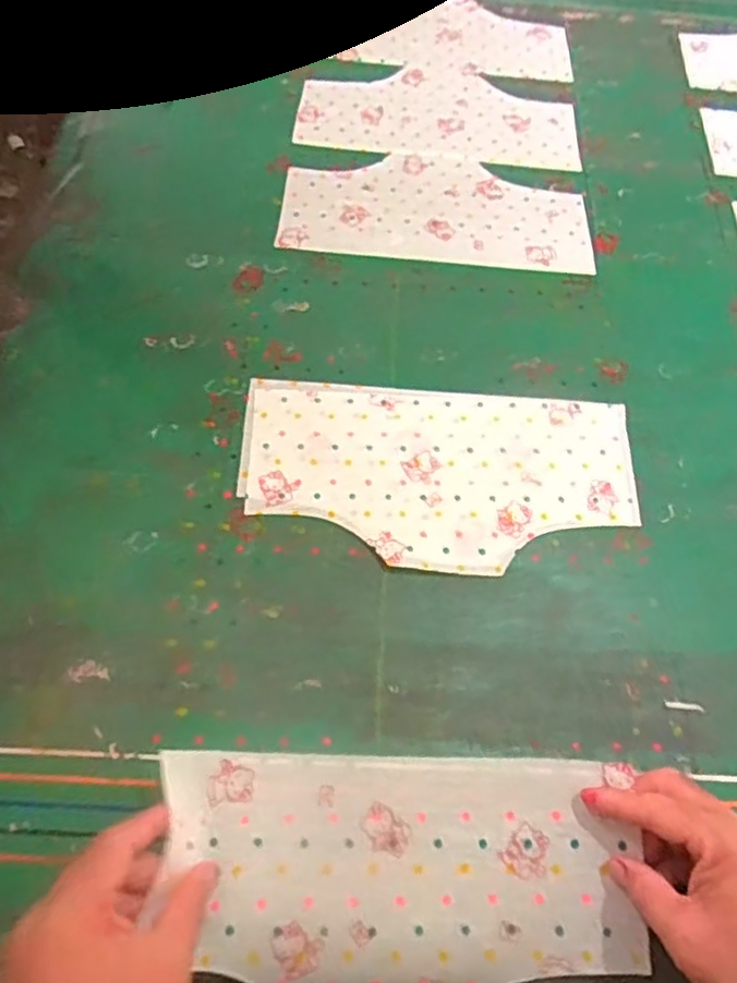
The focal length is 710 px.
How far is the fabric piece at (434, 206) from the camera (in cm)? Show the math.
Endpoints: (283, 196), (587, 223)
Physical size ≈ 32.6 cm
Size in pixels = sqrt((587 - 283)^2 + (223 - 196)^2) = 305 px
Distance = focal length * physical size / size in pixels = 710 * 32.6 / 305 = 75.9 cm
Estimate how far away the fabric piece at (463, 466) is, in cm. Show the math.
Endpoints: (238, 469), (638, 496)
Physical size ≈ 33.5 cm
Size in pixels = sqrt((638 - 238)^2 + (496 - 469)^2) = 401 px
Distance = focal length * physical size / size in pixels = 710 * 33.5 / 401 = 59.3 cm
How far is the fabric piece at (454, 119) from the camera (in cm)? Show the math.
Endpoints: (299, 101), (575, 128)
Physical size ≈ 32.7 cm
Size in pixels = sqrt((575 - 299)^2 + (128 - 101)^2) = 277 px
Distance = focal length * physical size / size in pixels = 710 * 32.7 / 277 = 83.8 cm
